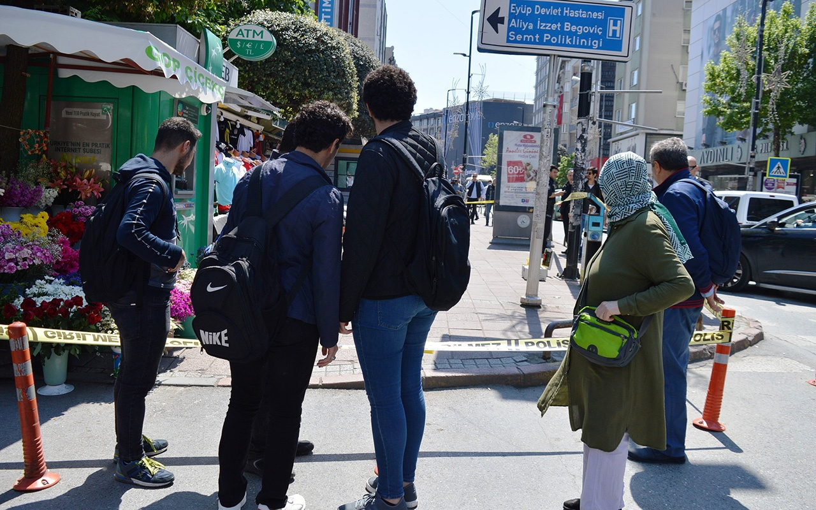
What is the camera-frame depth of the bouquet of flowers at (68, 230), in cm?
543.4
